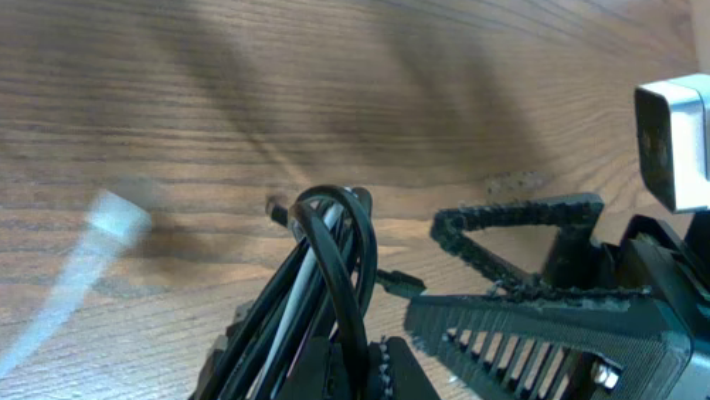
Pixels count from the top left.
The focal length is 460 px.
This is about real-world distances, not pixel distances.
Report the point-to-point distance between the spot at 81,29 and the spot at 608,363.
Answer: 28.5 centimeters
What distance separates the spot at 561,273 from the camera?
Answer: 21.9 centimeters
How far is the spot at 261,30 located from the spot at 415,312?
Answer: 22.5 centimeters
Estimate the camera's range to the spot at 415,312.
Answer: 16.0 centimeters
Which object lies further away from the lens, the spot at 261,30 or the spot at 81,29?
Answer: The spot at 261,30
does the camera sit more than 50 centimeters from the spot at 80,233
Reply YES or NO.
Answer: NO
